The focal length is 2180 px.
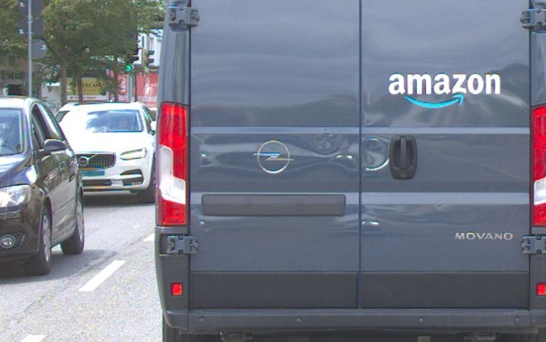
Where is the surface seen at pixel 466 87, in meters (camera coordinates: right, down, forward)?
(0.92, -0.40, 10.42)

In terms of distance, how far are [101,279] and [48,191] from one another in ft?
2.97

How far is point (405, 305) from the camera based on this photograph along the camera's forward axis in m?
10.5

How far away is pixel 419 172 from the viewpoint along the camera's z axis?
10378 mm

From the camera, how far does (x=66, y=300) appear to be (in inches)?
654

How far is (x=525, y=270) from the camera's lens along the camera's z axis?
1045cm

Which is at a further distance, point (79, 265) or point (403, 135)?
point (79, 265)

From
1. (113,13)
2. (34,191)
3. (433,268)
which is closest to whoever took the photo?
(433,268)

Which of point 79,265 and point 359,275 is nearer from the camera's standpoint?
point 359,275

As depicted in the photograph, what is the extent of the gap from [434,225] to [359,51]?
90cm

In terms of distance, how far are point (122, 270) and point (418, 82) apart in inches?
357

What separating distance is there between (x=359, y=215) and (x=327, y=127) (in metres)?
0.45

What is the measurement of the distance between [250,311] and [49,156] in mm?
8990

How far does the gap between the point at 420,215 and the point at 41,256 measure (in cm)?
850

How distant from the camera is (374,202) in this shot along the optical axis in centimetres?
1045

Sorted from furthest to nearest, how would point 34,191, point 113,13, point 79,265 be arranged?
point 113,13, point 79,265, point 34,191

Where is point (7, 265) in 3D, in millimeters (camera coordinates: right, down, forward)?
(-2220, 784, 18377)

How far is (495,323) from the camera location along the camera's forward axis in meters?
10.5

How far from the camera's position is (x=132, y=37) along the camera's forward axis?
2599 inches

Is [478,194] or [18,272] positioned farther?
[18,272]

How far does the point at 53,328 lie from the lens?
1456 centimetres

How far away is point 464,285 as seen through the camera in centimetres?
1045

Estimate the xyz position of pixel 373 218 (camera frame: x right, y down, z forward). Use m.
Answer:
(0.48, 0.23, 10.44)
